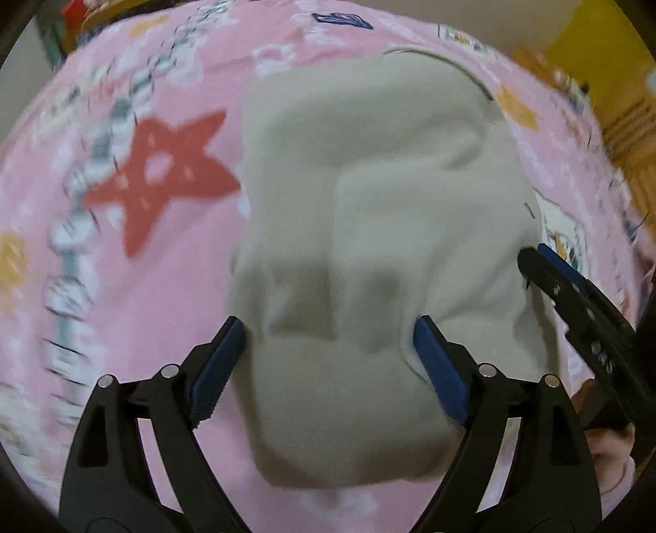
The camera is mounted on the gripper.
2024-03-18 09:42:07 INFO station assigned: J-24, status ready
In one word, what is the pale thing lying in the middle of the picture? Cloth
distance camera pixel column 420, row 404
(in centimetres) Digits only. 12.4
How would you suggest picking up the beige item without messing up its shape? Grip opposite edges and lift gently
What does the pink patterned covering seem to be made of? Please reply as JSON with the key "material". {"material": "fabric"}
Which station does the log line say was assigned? Station J-24
How far from the camera would you say the red star @ column 160, row 176 is, in centimetres? Digits only. 17.9
